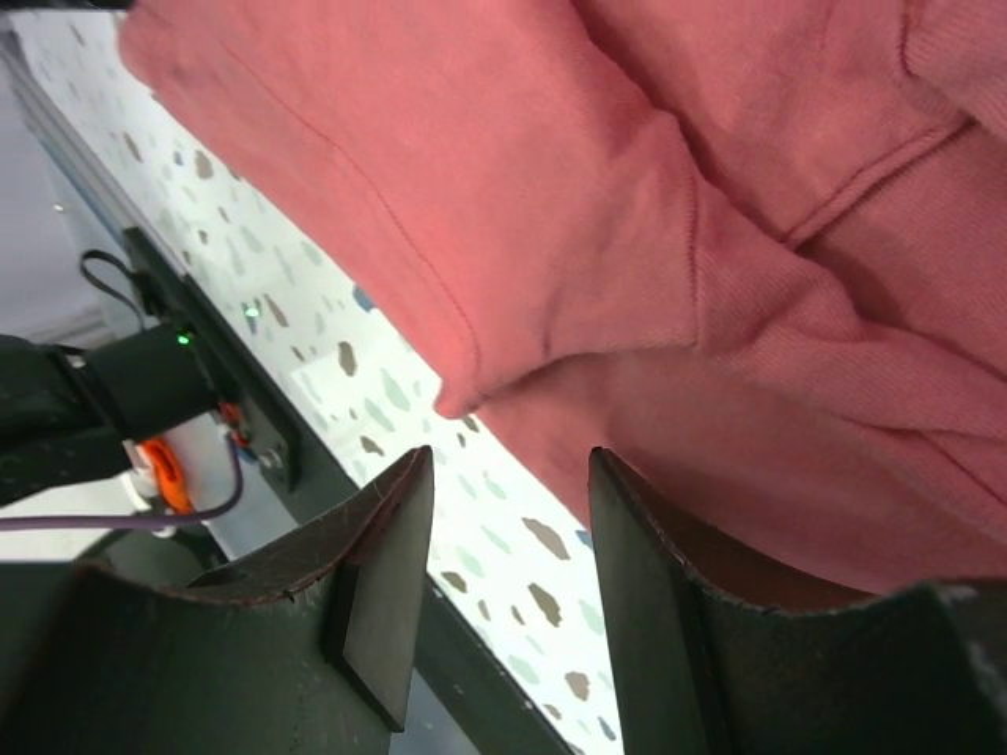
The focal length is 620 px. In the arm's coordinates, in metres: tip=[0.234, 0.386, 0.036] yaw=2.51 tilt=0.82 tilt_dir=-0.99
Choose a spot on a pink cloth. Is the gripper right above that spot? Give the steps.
Pink cloth: at (689, 236)
Going straight down, the gripper lands at: (566, 423)
Offset right in the picture ≈ 0.034 m
Offset up in the picture ≈ 0.065 m
Picture right, in the arm's axes = (cos(yaw), sin(yaw)) = (cos(2.51), sin(2.51)) = (-0.807, 0.590)
Picture up, in the arm's axes = (-sin(yaw), cos(yaw)) = (-0.590, -0.807)
Move = offset right × picture right + offset up × picture up = 0.034 × (-0.807, 0.590) + 0.065 × (-0.590, -0.807) = (-0.066, -0.032) m
New position = tip + move = (0.234, 0.386) + (-0.066, -0.032) = (0.168, 0.354) m
Distance to move = √((-0.066)² + (-0.032)²) = 0.073 m
Lined up (within 0.02 m)? 0.073 ≥ 0.02, so no
